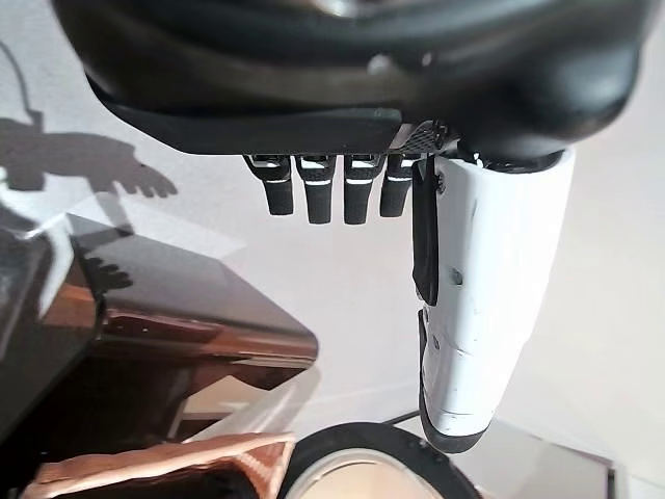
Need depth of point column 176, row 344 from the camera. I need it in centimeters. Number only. 32.8
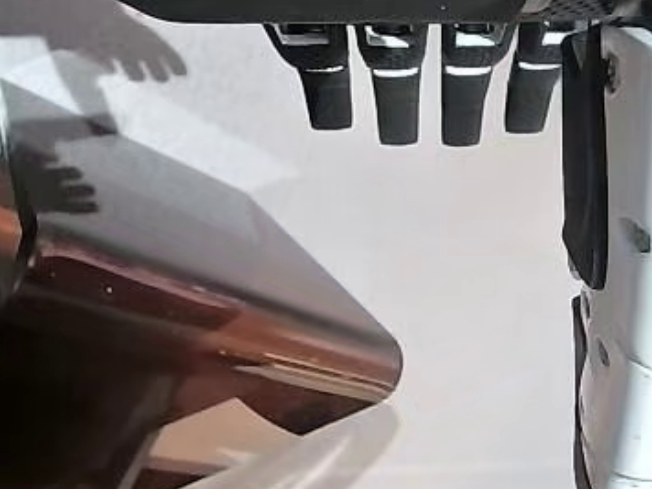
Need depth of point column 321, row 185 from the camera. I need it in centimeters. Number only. 79.0
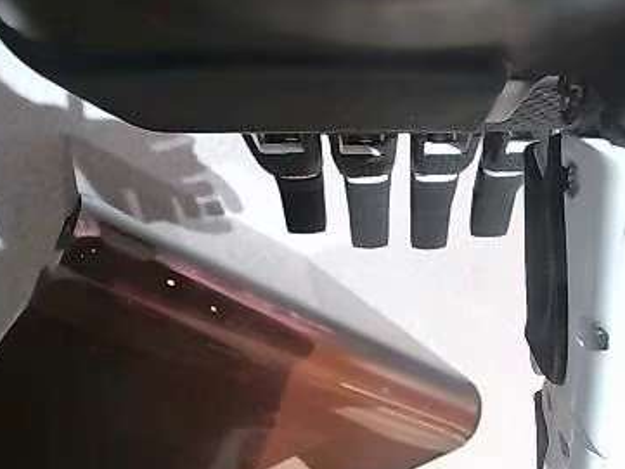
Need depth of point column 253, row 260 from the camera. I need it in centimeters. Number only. 63.2
